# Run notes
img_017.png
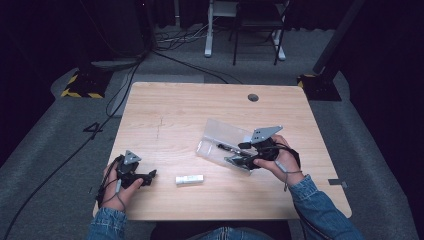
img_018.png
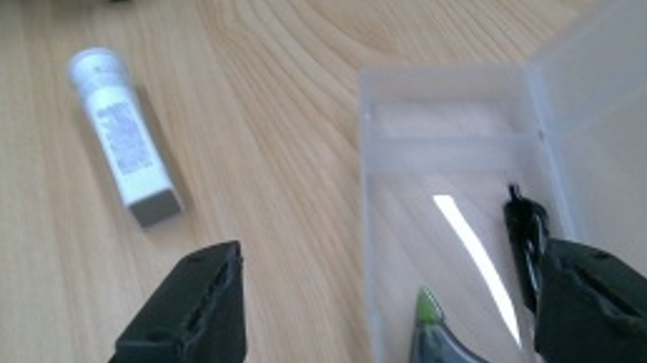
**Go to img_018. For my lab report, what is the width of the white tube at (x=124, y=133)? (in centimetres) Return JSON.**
{"result_cm": 2.0}

